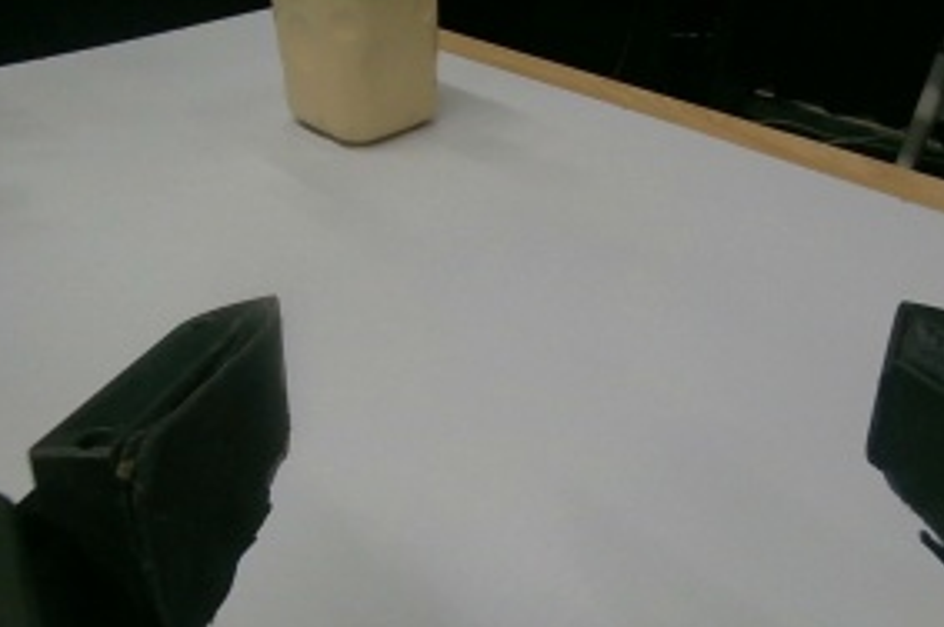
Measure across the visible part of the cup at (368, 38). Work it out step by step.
Actual size ≈ 9.7 cm
Opposite edges: (278, 38), (435, 38)
Apparent size = 435 - 278 = 157 px
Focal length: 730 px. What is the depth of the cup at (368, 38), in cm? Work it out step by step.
Distance = focal length × actual size / apparent size = 730 × 9.7 / 157 = 45.1 cm
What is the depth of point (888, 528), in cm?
24.0
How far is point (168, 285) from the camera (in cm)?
34.0
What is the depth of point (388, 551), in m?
0.229
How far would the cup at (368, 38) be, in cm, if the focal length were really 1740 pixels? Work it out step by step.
Distance = focal length × actual size / apparent size = 1740 × 9.7 / 157 = 107.5 cm
